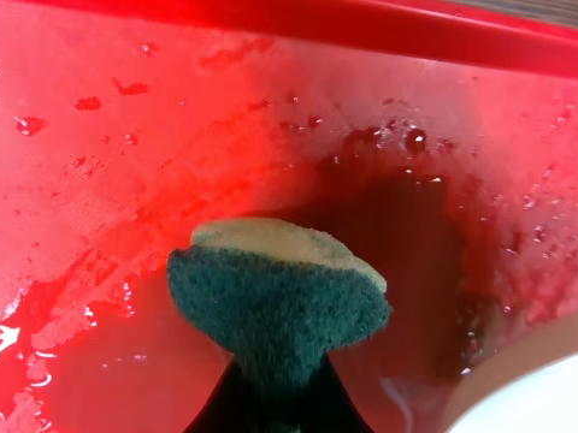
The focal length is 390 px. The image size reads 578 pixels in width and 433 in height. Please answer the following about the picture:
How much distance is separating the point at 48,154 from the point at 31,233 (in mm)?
25

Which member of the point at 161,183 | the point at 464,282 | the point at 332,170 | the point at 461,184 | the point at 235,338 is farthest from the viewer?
the point at 464,282

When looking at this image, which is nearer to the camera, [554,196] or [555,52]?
[555,52]

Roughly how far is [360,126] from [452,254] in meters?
0.083

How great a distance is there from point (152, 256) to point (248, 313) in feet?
0.227

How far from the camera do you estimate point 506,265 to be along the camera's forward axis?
202 millimetres

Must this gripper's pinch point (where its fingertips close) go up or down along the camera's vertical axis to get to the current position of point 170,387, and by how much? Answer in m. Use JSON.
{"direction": "down", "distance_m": 0.035}

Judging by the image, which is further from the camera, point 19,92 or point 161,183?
point 161,183

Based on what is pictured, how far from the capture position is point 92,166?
0.373ft

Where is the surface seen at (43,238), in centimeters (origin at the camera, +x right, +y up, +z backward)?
(-7.4, -0.7, -11.6)

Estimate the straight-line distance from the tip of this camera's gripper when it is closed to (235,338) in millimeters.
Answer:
25

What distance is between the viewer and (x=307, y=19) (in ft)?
0.393

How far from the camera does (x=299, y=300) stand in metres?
0.074

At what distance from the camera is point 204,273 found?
0.076 m

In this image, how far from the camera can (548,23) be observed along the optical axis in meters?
0.154

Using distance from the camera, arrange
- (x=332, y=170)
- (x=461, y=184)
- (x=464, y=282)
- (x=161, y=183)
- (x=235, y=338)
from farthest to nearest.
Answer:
1. (x=464, y=282)
2. (x=461, y=184)
3. (x=332, y=170)
4. (x=161, y=183)
5. (x=235, y=338)

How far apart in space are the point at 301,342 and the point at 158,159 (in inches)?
2.98

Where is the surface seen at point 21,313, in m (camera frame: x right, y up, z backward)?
(-0.085, -0.031, -0.122)

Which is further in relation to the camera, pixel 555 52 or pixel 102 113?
pixel 555 52

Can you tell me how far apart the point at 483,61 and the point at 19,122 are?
0.157 metres

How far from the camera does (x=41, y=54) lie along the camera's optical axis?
99mm

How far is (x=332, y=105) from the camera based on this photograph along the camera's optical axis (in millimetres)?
134

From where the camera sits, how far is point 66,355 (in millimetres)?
133

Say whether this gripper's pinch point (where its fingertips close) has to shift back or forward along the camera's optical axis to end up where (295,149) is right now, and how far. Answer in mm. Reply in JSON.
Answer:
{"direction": "forward", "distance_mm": 40}

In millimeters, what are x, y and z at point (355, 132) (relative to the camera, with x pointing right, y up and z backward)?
(24, 30, -141)

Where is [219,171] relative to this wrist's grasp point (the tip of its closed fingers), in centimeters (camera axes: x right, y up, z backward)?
(-2.0, 4.9, -3.3)

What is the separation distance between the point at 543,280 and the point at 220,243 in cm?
21.3
